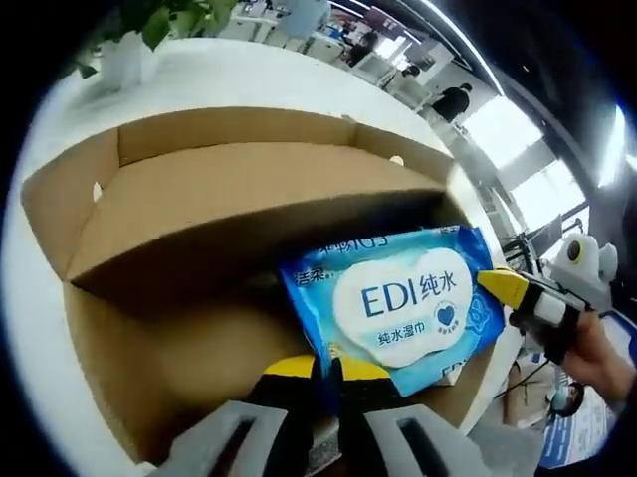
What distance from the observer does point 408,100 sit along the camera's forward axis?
217.4 centimetres

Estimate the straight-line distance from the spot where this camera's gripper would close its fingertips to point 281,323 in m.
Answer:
0.036

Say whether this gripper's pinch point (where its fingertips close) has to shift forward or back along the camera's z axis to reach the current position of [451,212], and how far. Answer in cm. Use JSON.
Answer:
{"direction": "forward", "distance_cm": 7.0}

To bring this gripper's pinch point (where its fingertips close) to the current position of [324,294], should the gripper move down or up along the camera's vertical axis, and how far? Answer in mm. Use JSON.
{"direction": "up", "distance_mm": 31}

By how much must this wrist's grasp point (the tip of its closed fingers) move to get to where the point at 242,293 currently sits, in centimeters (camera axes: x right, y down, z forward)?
(-5.7, -2.6, 1.3)

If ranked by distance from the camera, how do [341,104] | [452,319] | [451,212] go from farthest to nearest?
1. [341,104]
2. [451,212]
3. [452,319]

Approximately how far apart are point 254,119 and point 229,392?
9.13 inches

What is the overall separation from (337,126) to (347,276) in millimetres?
214

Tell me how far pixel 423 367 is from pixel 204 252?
0.450 feet

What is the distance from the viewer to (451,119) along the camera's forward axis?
2.206 meters

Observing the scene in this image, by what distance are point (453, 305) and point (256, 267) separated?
0.137m

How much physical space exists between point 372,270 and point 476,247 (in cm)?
9.9

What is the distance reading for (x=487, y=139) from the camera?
2.859 metres

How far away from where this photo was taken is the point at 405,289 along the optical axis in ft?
0.398

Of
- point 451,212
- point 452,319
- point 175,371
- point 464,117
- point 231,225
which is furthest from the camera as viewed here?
point 464,117

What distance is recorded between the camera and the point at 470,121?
306.5 centimetres

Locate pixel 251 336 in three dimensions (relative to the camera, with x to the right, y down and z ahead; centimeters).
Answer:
(-5.2, 5.3, 12.9)

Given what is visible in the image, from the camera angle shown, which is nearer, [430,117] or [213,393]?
[213,393]

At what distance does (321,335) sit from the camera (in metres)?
0.109

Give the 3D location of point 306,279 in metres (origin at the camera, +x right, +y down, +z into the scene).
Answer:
(-0.012, 0.012, 0.117)

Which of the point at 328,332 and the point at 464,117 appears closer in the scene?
the point at 328,332

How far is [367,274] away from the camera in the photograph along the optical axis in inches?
4.78

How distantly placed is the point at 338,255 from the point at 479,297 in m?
0.120

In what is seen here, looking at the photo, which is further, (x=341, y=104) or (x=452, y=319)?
(x=341, y=104)

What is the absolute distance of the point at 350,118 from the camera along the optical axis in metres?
0.353

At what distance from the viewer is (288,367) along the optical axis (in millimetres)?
92

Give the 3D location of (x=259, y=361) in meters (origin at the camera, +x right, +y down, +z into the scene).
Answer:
(-0.046, 0.069, 0.125)
